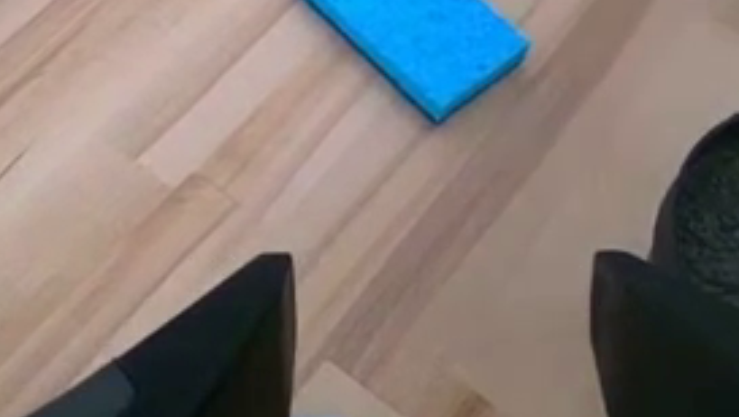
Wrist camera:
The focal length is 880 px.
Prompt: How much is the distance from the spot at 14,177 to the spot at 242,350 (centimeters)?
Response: About 32.8 centimeters apart.

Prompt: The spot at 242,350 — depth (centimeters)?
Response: Estimated at 8.0 centimeters.

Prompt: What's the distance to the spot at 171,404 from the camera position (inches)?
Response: I'd estimate 2.7 inches.

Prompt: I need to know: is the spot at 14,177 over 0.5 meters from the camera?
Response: no

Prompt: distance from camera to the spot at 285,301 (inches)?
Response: About 3.8 inches from the camera.

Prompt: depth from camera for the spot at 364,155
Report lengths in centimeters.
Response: It's 39.8 centimeters away.

